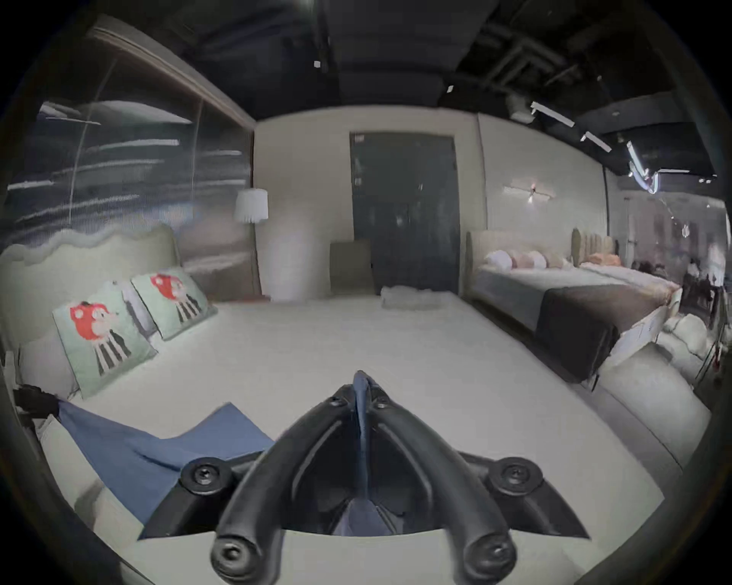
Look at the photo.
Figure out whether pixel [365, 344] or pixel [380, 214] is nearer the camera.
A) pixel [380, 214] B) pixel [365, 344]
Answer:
B
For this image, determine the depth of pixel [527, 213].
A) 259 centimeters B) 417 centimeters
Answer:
A
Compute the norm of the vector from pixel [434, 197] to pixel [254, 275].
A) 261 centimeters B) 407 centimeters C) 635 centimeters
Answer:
A
